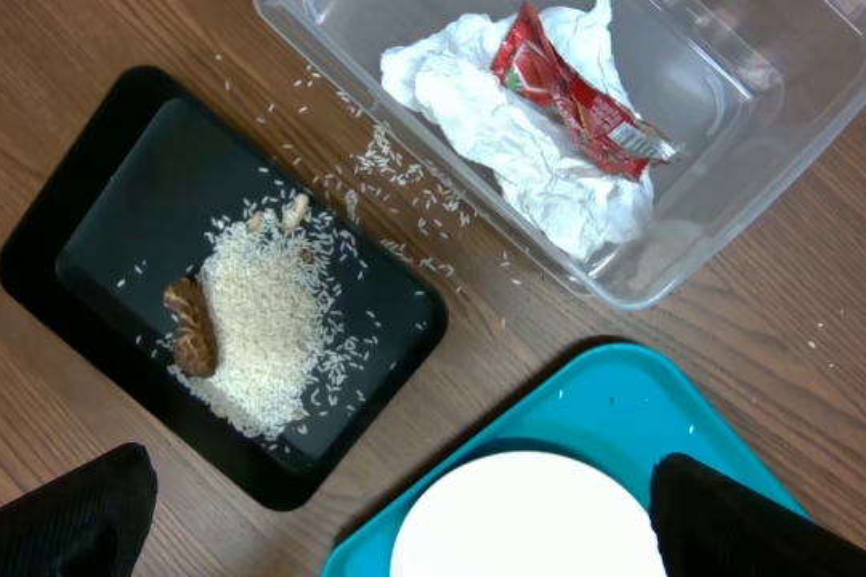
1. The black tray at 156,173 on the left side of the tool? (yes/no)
yes
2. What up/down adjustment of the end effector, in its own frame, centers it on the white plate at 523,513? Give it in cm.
22.6 centimetres down
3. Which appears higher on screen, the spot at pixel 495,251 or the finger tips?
the spot at pixel 495,251
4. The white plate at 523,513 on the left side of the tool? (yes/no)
no
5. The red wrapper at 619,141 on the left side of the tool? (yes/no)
no
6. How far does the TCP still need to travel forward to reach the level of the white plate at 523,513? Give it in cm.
about 18.6 centimetres
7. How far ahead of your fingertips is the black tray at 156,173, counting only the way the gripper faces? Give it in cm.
about 30.3 centimetres
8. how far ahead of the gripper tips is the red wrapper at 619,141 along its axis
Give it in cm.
about 23.7 centimetres
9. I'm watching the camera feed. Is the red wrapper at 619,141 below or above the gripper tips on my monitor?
above
